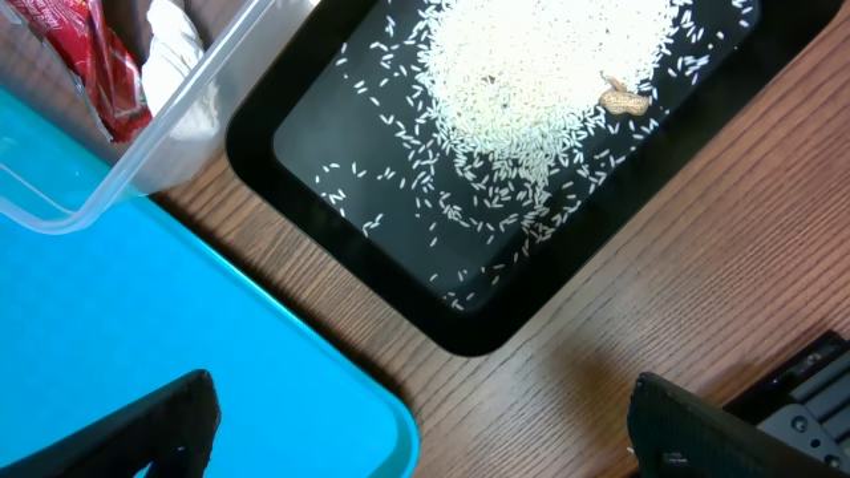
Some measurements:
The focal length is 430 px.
[INFO] Euclidean distance to the teal tray at pixel (130, 311) from fingertips: 10.3 inches.
[INFO] tool-frame planar fingertip move to the black tray at pixel (308, 126): Left: 2.6 inches, up: 1.0 inches.
[INFO] fingertip approach offset of the black tray at pixel (308, 126): 7.2 inches.
